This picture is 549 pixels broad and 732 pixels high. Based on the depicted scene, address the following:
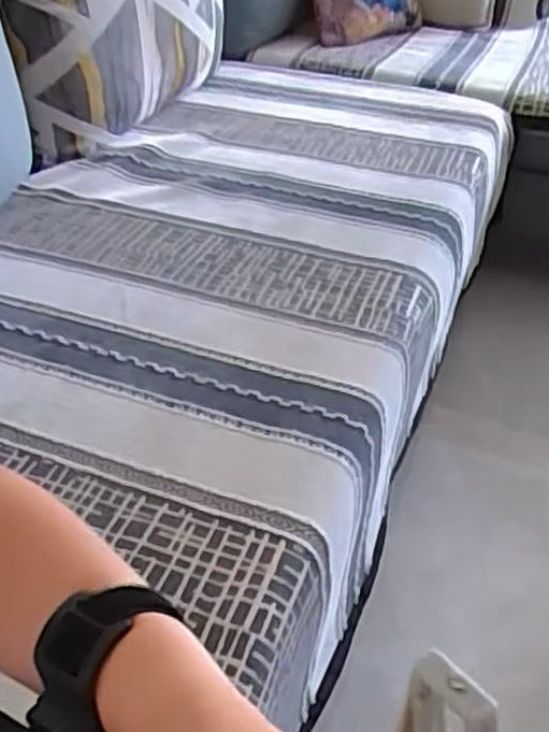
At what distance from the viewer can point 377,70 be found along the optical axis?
5.687ft

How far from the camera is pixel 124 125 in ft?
4.248

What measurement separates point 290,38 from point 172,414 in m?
1.365

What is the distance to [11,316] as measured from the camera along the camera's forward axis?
2.929 feet

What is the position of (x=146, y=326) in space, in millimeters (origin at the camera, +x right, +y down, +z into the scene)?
(-147, -45, 899)

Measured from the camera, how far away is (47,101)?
117.3 cm

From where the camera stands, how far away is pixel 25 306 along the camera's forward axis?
2.998 ft

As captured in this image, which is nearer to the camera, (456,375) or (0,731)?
(0,731)

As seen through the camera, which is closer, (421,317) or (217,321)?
(217,321)

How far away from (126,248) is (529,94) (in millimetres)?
1046

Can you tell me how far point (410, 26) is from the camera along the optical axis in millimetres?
2067

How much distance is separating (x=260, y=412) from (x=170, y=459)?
112 millimetres

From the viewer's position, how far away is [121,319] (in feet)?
2.974

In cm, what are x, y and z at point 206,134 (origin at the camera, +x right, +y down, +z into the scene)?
(-12.0, -40.0, 138.4)

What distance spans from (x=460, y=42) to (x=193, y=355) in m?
1.553

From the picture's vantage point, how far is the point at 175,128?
1.387m

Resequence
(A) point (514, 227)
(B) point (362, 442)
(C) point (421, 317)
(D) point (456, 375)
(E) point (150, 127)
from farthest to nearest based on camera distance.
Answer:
1. (A) point (514, 227)
2. (D) point (456, 375)
3. (E) point (150, 127)
4. (C) point (421, 317)
5. (B) point (362, 442)

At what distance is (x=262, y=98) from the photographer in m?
1.565

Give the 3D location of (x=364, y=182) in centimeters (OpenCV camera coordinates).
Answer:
(14.1, -29.0, 127.5)

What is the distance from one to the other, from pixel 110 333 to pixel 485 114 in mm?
1034

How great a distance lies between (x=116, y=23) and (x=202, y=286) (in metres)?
0.489

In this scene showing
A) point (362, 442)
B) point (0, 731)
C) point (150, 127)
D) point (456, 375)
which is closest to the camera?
point (0, 731)

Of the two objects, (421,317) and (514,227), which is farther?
(514,227)
